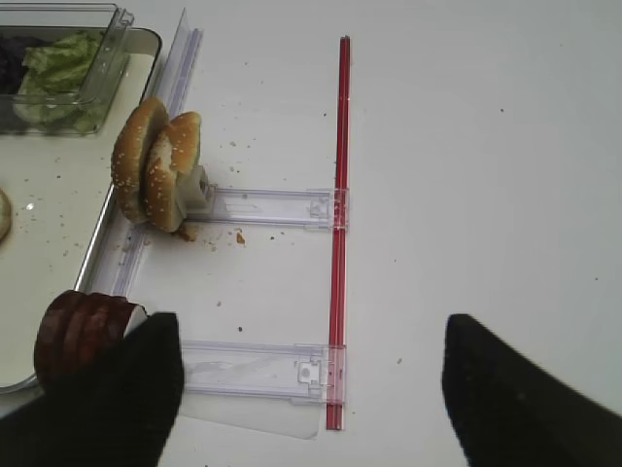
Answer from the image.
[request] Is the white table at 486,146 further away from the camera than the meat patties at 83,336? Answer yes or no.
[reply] yes
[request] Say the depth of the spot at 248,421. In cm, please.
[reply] 31.0 cm
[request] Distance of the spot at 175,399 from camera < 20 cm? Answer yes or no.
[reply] yes
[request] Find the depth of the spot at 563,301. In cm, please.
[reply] 35.5 cm
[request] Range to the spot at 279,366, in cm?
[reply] 32.9 cm
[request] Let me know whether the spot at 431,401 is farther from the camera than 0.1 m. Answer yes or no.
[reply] yes
